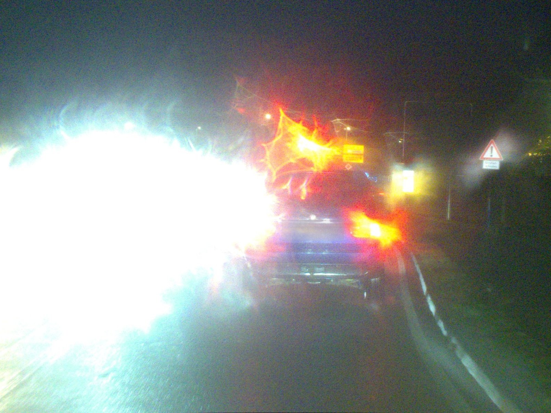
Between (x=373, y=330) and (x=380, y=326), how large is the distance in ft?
0.33

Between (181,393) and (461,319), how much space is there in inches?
189

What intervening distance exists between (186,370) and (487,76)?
34.0 m

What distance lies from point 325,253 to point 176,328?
2.28 meters

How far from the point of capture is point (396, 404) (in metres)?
8.20

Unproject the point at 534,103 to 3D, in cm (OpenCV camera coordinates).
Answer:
(918, -365, 4179)

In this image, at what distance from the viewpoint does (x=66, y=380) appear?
921cm

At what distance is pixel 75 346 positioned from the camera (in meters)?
11.0

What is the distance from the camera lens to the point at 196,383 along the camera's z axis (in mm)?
8917

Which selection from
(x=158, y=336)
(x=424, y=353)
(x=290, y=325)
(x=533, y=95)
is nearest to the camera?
(x=424, y=353)

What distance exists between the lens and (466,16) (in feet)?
137

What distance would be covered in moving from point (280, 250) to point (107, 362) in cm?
417

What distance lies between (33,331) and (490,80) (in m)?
32.3

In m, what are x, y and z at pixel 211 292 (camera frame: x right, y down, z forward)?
(-0.89, 1.20, 16.51)

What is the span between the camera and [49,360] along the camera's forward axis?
32.7 ft

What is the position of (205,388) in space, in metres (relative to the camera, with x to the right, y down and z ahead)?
(-0.52, 1.32, 8.67)

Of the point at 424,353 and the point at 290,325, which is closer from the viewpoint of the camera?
the point at 424,353

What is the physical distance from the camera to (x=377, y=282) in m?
13.8

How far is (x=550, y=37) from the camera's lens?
136 feet

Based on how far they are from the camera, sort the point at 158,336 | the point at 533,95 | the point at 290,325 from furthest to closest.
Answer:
the point at 533,95 → the point at 290,325 → the point at 158,336

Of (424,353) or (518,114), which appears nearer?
(424,353)

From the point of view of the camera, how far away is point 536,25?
41627 mm
